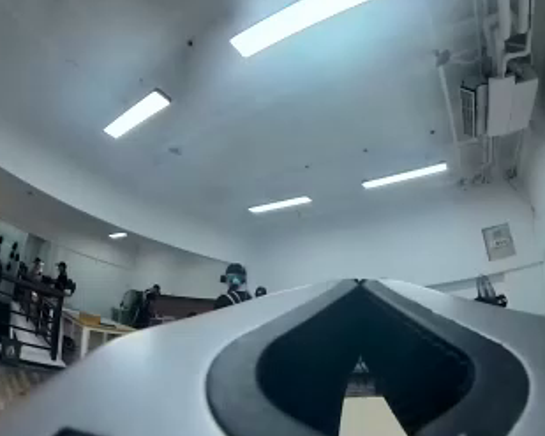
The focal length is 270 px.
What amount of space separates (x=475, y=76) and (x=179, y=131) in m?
4.224

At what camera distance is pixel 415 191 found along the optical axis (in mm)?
4513

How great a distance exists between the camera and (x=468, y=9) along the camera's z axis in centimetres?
154.6

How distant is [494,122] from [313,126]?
7.798 feet

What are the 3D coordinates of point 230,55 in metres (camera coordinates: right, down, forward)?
(-0.585, -1.785, 2.765)

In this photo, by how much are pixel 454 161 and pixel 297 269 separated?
383.6 centimetres

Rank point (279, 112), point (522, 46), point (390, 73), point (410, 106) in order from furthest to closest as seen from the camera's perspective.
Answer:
point (279, 112), point (410, 106), point (390, 73), point (522, 46)

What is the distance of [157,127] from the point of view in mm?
4222

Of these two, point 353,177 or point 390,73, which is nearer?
point 390,73

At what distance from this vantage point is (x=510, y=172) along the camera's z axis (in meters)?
3.355

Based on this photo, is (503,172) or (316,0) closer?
(316,0)

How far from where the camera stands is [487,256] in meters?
3.487

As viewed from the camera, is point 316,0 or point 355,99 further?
point 355,99

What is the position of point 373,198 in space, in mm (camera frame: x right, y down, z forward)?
(1977, -339, 5088)

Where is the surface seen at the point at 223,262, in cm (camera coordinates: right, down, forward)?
(-112.3, 100.3, 646.5)

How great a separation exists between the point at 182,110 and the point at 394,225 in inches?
159.89

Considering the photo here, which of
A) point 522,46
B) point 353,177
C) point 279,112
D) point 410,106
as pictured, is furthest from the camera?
point 353,177

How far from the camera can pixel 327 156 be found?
4.173m

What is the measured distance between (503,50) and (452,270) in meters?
3.654

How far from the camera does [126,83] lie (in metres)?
3.405

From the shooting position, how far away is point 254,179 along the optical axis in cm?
517.4

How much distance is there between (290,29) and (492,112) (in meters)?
2.184

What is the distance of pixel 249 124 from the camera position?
12.182ft
